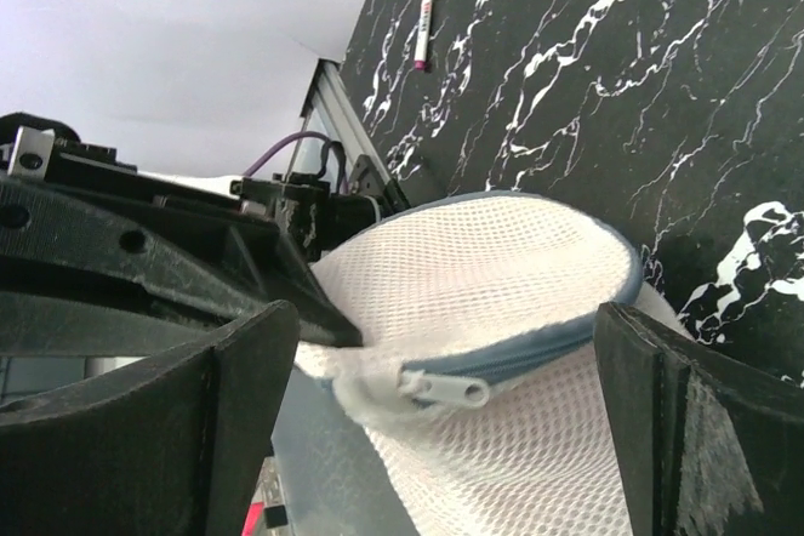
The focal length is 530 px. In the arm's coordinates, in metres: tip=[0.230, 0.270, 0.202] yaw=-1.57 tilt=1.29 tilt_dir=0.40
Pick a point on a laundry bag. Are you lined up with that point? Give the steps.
Laundry bag: pixel (517, 442)
Spot straight below the gripper: (559, 318)
Gap right in the image ≈ -0.004 m
Gap up in the image ≈ -0.038 m
Image right, in the arm's axes = (cos(yaw), sin(yaw)) = (cos(-1.57), sin(-1.57)) = (0.001, -1.000)
Image up, in the arm's axes = (-sin(yaw), cos(yaw)) = (1.000, 0.001)
Move = gap right × image right + gap up × image up = -0.004 × (0.001, -1.000) + (-0.038) × (1.000, 0.001) = (-0.038, 0.004) m
Target = tip + move = (0.230, 0.270) + (-0.038, 0.004) = (0.192, 0.274) m
Distance to move = √((-0.038)² + 0.004²) = 0.038 m
Lined up (within 0.02 m)? 0.038 ≥ 0.02, so no
